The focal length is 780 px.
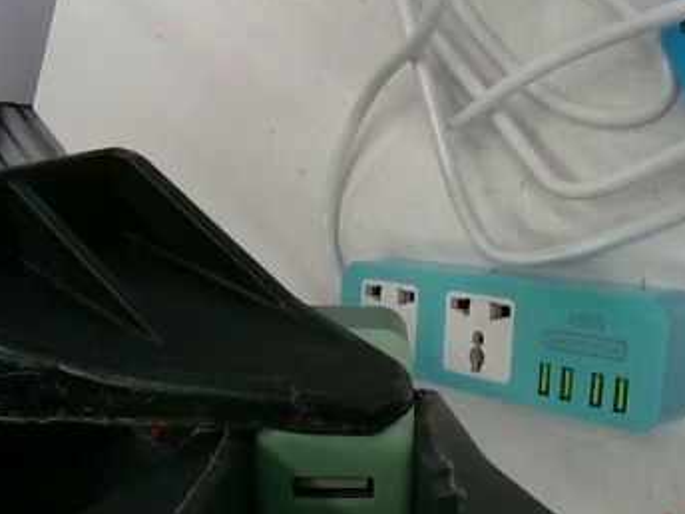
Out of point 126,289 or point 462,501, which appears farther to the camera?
point 126,289

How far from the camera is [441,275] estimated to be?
328 millimetres

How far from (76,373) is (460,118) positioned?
239 mm

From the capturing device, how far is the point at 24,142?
697 mm

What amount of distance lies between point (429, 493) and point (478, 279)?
22.5 cm

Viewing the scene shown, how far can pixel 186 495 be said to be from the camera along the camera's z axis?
3.59 inches

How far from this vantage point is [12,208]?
5.57 inches

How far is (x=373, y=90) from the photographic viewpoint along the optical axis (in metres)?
0.36

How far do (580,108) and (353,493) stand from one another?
0.762ft

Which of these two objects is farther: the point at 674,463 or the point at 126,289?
the point at 674,463

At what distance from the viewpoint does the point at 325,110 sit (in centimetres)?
42.1

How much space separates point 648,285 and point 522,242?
5.9 cm

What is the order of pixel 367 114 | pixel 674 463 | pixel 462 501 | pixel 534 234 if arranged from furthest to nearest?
pixel 367 114, pixel 534 234, pixel 674 463, pixel 462 501

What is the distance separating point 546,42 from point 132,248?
0.751 ft

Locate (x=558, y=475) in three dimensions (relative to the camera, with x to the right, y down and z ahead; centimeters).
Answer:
(9.2, 9.2, 32.1)

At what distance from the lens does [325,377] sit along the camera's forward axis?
0.373 feet

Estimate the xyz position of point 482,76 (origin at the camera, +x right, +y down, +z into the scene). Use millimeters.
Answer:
(62, -79, 347)

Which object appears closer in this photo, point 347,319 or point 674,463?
point 347,319

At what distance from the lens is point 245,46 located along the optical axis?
470mm

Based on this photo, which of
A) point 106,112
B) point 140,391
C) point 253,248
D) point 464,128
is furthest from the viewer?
point 106,112

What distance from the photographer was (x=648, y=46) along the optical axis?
0.956 feet

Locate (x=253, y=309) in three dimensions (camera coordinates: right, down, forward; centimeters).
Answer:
(-1.5, 0.9, 13.2)

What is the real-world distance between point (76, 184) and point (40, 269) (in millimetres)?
18
